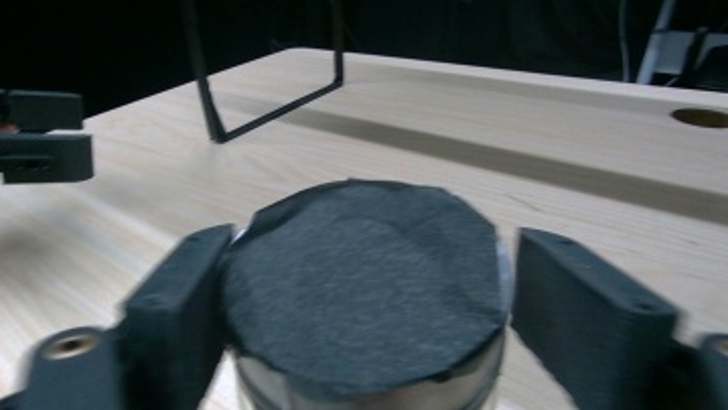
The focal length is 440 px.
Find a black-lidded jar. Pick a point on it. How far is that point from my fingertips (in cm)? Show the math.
Where the fingertips would meet: at (368, 250), depth ~ 11.2 cm
Black-lidded jar: at (366, 305), depth ~ 7.4 cm
Ahead = object depth - fingertip depth = 7.4 - 11.2 = -3.8 cm
Right of the fingertips ~ -0.3 cm
Down from the fingertips ~ 0.7 cm
Straight-line distance = sqrt(ahead**2 + right**2 + down**2) = sqrt((-3.8)**2 + (-0.3)**2 + 0.7**2) = 3.9 cm
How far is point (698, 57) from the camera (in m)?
1.16
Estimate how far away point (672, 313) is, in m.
0.06
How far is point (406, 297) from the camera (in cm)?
7.5
